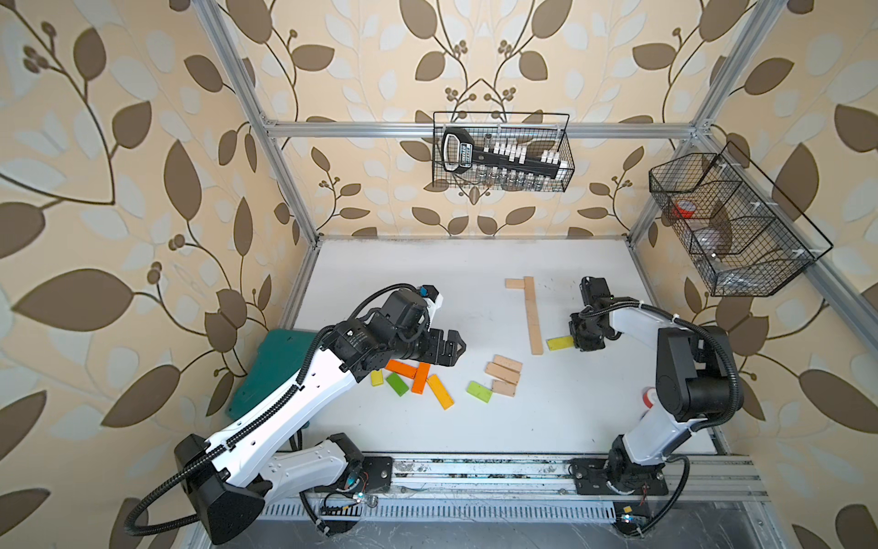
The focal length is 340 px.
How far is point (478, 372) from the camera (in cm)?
91.2
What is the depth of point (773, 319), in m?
0.724
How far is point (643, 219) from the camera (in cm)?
117.5
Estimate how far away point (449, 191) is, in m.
1.110
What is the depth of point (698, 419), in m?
0.511
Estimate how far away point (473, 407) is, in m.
0.859
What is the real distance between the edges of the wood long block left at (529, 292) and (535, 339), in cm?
15.4
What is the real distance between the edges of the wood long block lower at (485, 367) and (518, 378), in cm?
9.2
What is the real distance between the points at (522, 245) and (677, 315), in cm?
69.9
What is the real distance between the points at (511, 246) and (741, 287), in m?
0.658
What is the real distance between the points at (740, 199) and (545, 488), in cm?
78.3
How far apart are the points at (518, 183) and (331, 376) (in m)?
0.679
